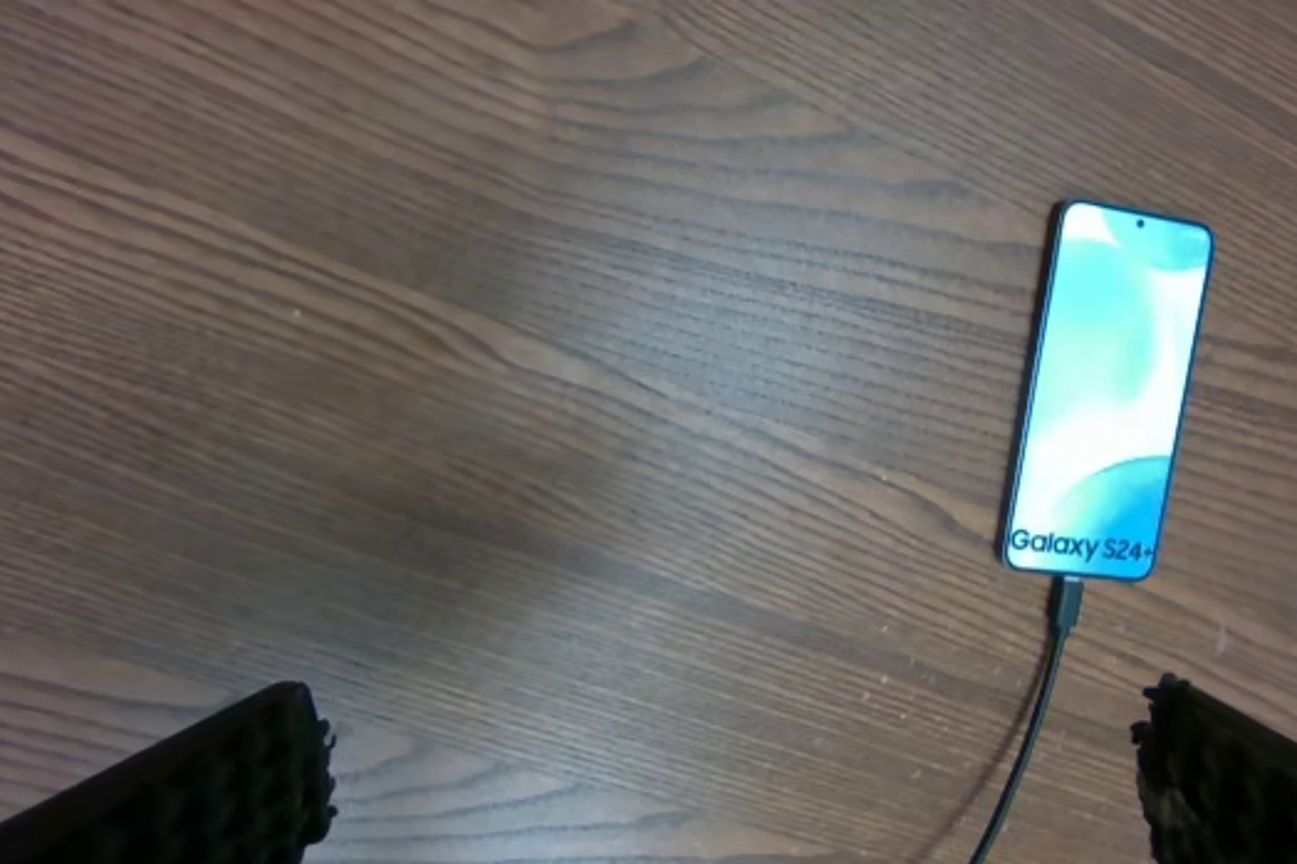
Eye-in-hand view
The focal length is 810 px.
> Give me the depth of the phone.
336 millimetres.
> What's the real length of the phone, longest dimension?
156 millimetres.
